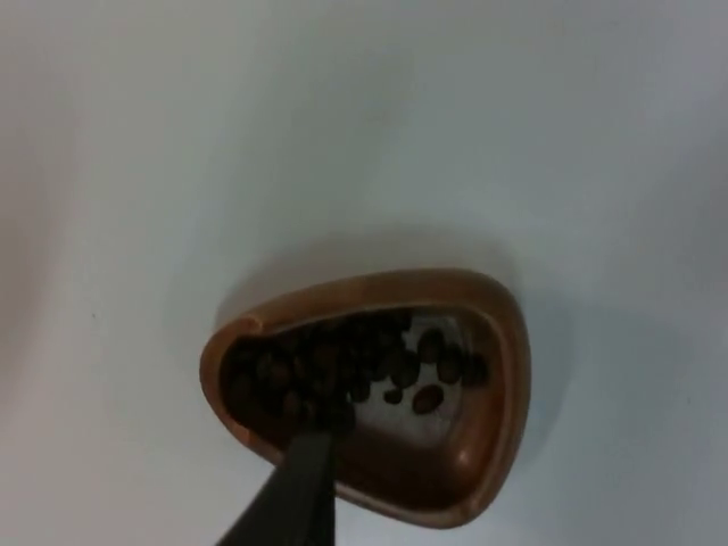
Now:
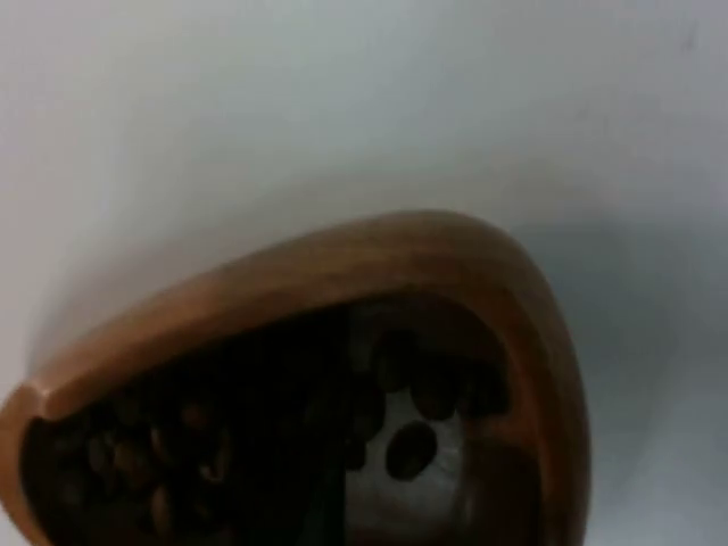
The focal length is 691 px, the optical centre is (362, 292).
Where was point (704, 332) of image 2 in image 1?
[596, 364]
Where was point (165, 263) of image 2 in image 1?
[315, 267]
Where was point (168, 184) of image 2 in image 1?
[329, 225]
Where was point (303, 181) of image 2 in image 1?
[403, 239]
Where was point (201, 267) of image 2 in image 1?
[334, 274]
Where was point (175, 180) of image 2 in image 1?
[333, 224]
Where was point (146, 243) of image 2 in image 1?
[307, 254]
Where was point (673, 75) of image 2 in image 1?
[605, 228]
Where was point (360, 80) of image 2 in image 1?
[446, 194]
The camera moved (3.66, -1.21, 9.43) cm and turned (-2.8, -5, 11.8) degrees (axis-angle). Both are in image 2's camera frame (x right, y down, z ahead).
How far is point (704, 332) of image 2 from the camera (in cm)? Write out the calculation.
Match in image 1: (596, 364)
Lens distortion: small
Corrected for the turn = (596, 364) rotated by (2.8, 5, -11.8) degrees = (671, 275)
Parallax in y = 275 - 332 = -57 px
Pixels from centre = 275 - 292 = -17 px
Depth = (focal length * move down - pixels from centre * move ahead) / parallax = (691 * (-1.21) - (-17) * 9.43) / (-57) = (-836.11 - (-160.31)) / (-57) = -675.8 / (-57) = 11.9 cm
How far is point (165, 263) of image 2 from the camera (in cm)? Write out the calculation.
Match in image 1: (315, 267)
Lens distortion: small
Corrected for the turn = (315, 267) rotated by (2.8, 5, -11.8) degrees = (367, 237)
Parallax in x = 367 - 165 = 202 px
Pixels from centre = 367 - 362 = 5 px
Depth = (focal length * move right - pixels from centre * move ahead) / parallax = (691 * 3.66 - 5 * 9.43) / 202 = (2529.06 - 47.15) / 202 = 2481.91 / 202 = 12.3 cm
